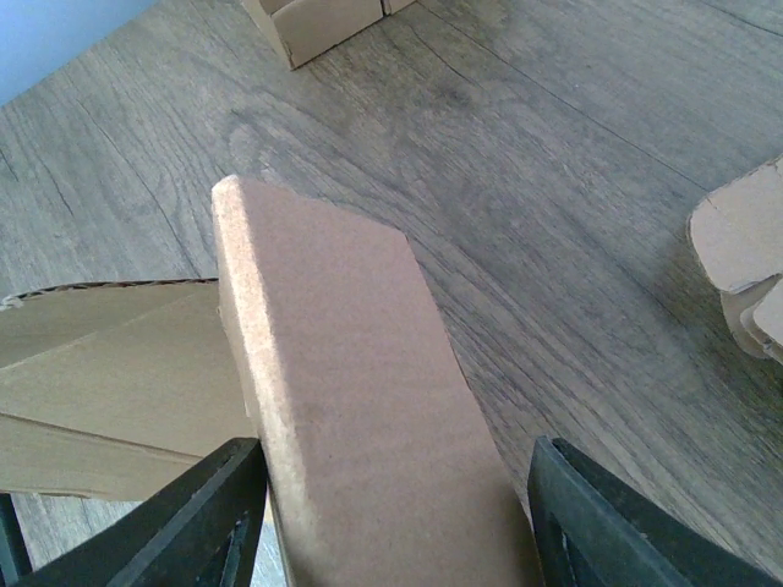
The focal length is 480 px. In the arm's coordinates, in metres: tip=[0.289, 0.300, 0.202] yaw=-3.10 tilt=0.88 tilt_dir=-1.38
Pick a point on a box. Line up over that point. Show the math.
Box: pixel (738, 223)
Going straight down, the gripper lands at: (397, 465)
Offset right in the image ≈ 0.173 m
Offset up in the image ≈ 0.146 m
Image right, in the arm's axes = (cos(yaw), sin(yaw)) = (cos(-3.10), sin(-3.10)) = (-0.999, -0.042)
Image up, in the arm's axes = (-sin(yaw), cos(yaw)) = (0.042, -0.999)
Move = offset right * image right + offset up * image up = 0.173 * (-0.999, -0.042) + 0.146 * (0.042, -0.999) = (-0.167, -0.153) m
Target = tip + move = (0.289, 0.300) + (-0.167, -0.153) = (0.122, 0.147) m
Length of the move = sqrt((-0.167)^2 + (-0.153)^2) = 0.226 m
Lined up before moving (within 0.02 m)? 0.226 >= 0.02, so no
